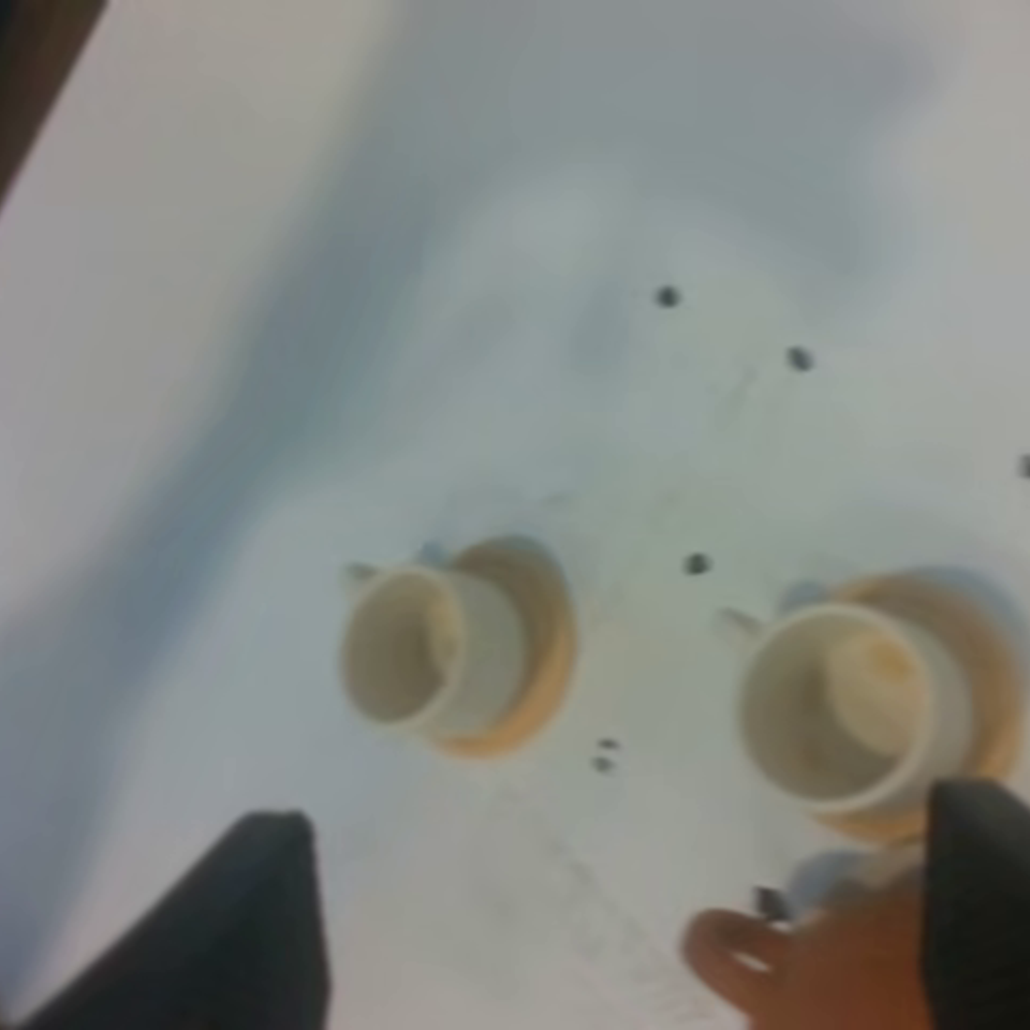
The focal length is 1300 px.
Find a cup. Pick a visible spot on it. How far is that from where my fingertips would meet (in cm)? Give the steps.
Where the fingertips would meet: pixel (590, 843), depth: about 12.0 cm
Cup: pixel (434, 644), depth: about 45.5 cm
Ahead = object depth - fingertip depth = 45.5 - 12.0 = 33.5 cm
Right of the fingertips: about -4.8 cm
Down from the fingertips: about 1.4 cm
Distance = sqrt(ahead^2 + right^2 + down^2) = sqrt(33.5^2 + (-4.8)^2 + 1.4^2) = 33.9 cm
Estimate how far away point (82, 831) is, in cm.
54.9
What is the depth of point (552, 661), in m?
0.429
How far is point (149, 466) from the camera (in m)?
0.572
